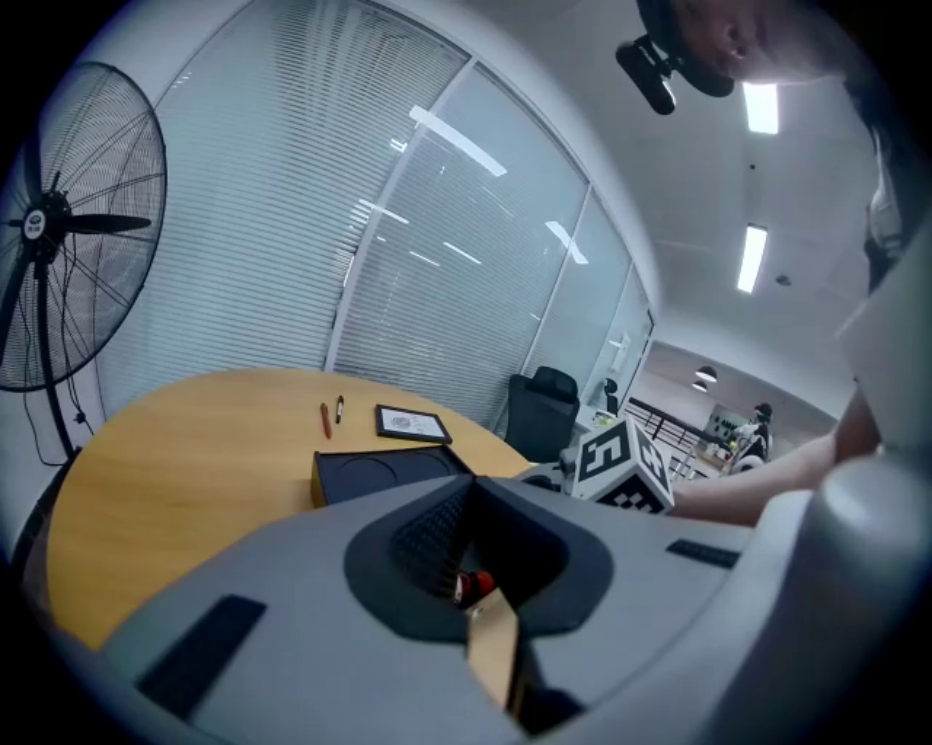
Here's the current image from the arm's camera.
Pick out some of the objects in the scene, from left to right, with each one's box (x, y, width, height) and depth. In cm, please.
- black box: [312, 445, 160, 63]; 25.2 cm
- black framed picture: [376, 405, 77, 39]; 56.8 cm
- black office chair: [505, 367, 75, 96]; 130.2 cm
- black and white marker cube: [572, 416, 102, 98]; 13.6 cm

